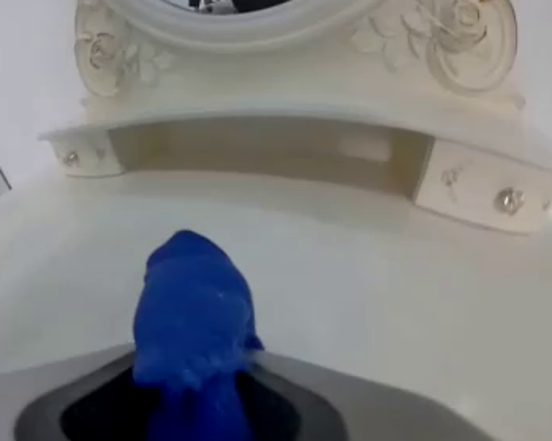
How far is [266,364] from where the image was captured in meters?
0.08

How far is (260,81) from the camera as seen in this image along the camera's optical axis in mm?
305

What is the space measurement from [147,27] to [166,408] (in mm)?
421

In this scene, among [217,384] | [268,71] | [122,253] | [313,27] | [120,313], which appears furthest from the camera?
[268,71]

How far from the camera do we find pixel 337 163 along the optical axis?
32.3 cm

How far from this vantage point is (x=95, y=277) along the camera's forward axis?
15.9 centimetres

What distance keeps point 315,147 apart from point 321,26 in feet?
0.51

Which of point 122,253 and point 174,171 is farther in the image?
point 174,171

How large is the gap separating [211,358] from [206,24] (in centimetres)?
36.0

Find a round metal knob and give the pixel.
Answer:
[506,199]

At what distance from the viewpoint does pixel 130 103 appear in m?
0.34

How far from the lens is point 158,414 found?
61mm

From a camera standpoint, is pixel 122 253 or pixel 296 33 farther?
pixel 296 33

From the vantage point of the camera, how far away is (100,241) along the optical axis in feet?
0.64

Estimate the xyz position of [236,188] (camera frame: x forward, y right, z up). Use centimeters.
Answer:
(27.4, -4.4, 3.7)

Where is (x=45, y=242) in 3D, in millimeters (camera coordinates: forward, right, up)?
(184, -256, -25)

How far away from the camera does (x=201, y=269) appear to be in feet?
0.31

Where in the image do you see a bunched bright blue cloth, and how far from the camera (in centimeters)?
(190, 340), 7.3 centimeters
